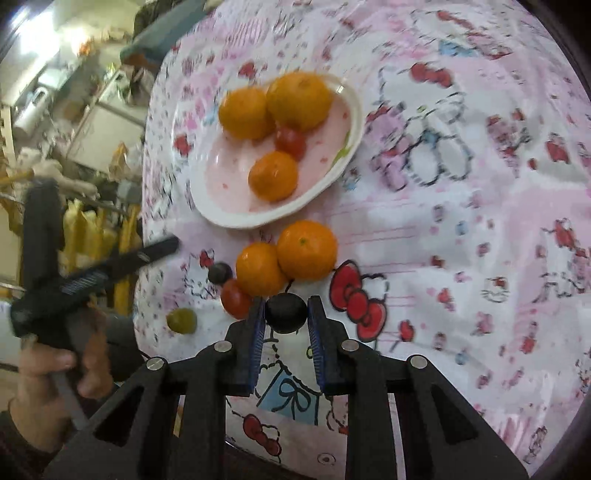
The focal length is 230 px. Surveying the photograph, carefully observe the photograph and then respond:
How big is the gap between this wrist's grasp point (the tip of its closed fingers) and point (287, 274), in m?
0.038

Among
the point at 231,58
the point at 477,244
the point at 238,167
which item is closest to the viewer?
the point at 477,244

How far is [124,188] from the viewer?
5.008ft

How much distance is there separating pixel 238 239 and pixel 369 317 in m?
0.140

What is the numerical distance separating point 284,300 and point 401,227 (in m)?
0.091

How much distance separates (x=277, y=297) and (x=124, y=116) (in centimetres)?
279.6

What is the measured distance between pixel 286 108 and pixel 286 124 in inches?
0.67

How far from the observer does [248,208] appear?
0.209 metres

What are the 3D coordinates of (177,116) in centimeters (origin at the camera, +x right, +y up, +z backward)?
(-18.7, 22.2, -31.2)

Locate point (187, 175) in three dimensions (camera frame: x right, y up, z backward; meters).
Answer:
(-0.129, 0.091, -0.266)

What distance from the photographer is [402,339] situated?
0.120 m

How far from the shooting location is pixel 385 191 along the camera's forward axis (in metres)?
0.152

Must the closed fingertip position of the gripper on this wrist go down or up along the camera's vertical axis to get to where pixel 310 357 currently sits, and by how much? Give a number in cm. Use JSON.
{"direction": "down", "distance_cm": 4.2}

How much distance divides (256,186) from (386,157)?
0.356 feet

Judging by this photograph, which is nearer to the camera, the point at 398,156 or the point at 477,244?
the point at 477,244

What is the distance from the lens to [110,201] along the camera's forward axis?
166.7 centimetres

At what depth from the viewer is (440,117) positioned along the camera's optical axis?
12.6 centimetres

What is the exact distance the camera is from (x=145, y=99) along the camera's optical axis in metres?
0.598

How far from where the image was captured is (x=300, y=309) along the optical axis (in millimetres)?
117

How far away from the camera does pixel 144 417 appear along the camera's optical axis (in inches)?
1.53

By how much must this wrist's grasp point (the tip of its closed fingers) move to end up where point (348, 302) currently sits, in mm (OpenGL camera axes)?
(42, -3, -22)

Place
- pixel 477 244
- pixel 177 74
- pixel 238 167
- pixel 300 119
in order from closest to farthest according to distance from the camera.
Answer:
pixel 477 244, pixel 300 119, pixel 238 167, pixel 177 74

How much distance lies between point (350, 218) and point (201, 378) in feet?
0.465

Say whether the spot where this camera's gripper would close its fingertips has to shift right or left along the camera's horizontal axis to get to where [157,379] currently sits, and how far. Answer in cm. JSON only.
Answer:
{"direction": "left", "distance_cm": 4.2}

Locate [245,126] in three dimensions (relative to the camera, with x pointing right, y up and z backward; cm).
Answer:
(-4.2, 12.2, -20.9)

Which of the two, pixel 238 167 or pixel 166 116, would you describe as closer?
pixel 238 167
